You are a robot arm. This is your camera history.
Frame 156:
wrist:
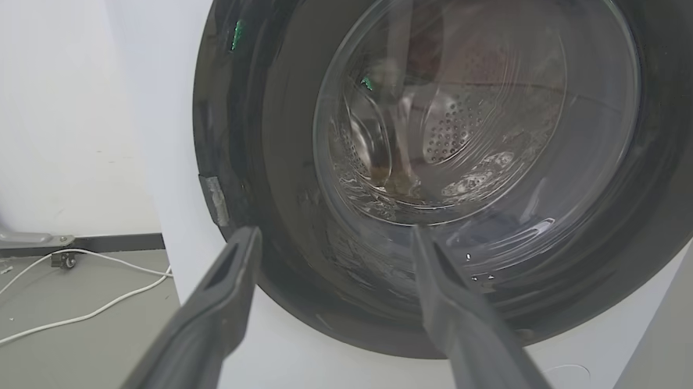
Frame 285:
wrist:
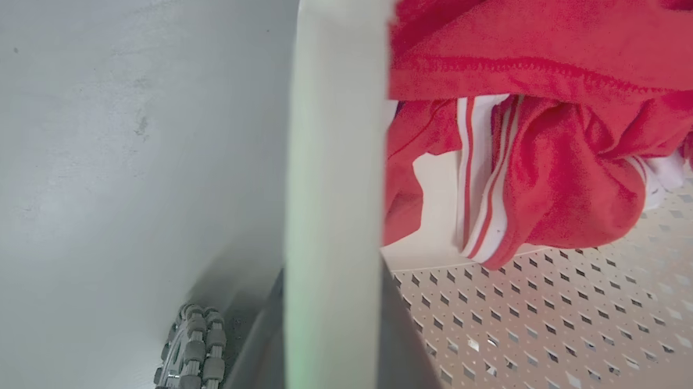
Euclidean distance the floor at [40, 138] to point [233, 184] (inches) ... 6.9
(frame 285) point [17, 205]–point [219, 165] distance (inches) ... 7.7
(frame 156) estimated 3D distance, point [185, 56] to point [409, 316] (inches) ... 13.5
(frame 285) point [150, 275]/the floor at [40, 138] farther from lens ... point [150, 275]
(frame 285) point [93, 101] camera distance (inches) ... 13.3
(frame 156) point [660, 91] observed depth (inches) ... 13.4
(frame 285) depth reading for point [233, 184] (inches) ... 16.0
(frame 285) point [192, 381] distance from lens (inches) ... 13.1
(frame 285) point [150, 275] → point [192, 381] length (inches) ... 5.9
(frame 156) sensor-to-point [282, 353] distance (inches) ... 18.9
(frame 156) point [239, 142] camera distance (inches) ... 12.9
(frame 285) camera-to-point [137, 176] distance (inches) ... 14.8
